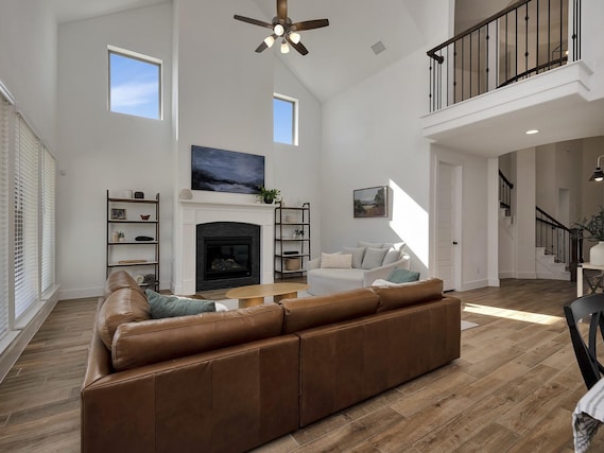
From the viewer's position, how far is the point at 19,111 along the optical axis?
288 centimetres

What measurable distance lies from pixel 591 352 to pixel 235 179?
5462 millimetres

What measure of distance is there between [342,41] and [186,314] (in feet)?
20.7

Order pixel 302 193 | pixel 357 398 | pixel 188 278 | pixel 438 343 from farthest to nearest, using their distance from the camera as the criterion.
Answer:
pixel 302 193 > pixel 188 278 > pixel 438 343 > pixel 357 398

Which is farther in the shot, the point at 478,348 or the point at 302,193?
the point at 302,193

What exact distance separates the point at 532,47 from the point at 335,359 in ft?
31.3

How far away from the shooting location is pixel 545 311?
173 inches

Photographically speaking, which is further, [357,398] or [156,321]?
[357,398]

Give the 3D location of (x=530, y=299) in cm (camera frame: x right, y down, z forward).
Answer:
(367, 118, 509)

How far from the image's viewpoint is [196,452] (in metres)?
1.45

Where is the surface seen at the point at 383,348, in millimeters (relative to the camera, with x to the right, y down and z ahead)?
(557, 834, 2146)

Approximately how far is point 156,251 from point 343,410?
464 cm

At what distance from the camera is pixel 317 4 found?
232 inches

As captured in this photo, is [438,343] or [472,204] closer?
[438,343]

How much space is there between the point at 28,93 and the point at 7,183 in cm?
127

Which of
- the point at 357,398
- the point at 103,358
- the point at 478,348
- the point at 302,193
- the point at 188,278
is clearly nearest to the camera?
the point at 103,358

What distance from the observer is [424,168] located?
537 centimetres

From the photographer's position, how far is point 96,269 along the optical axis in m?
5.27

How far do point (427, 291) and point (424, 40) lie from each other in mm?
4795

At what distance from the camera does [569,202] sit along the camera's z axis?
27.7ft

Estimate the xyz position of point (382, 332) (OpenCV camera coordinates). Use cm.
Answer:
(55, 72, 213)

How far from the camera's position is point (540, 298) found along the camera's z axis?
517cm

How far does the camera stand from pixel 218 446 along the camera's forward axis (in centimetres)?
151
